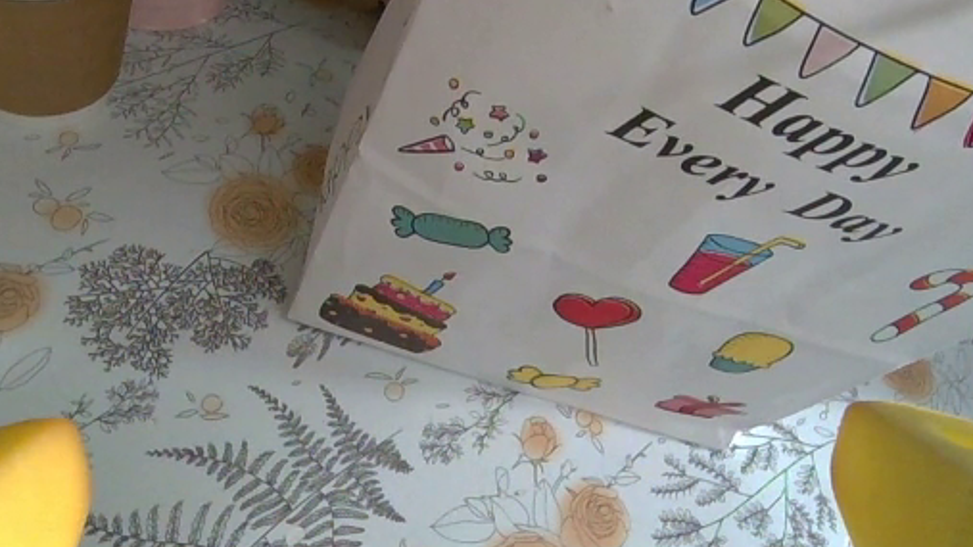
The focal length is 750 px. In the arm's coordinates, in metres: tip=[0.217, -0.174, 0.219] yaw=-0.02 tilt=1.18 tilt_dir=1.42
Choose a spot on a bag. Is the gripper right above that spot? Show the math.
Bag: pixel (691, 152)
Spot straight below the gripper: below the picture
Offset right in the picture ≈ 0.076 m
Offset up in the picture ≈ 0.098 m
Picture right, in the arm's axes = (cos(yaw), sin(yaw)) = (cos(-0.02), sin(-0.02)) = (1.000, -0.020)
Picture up, in the arm's axes = (-sin(yaw), cos(yaw)) = (0.020, 1.000)
Move = offset right × picture right + offset up × picture up = 0.076 × (1.000, -0.020) + 0.098 × (0.020, 1.000) = (0.078, 0.096) m
Goal = tip + move = (0.217, -0.174) + (0.078, 0.096) = (0.295, -0.078) m
Length of the move = √(0.078² + 0.096²) = 0.124 m
Lined up (within 0.02 m)? 0.124 ≥ 0.02, so no
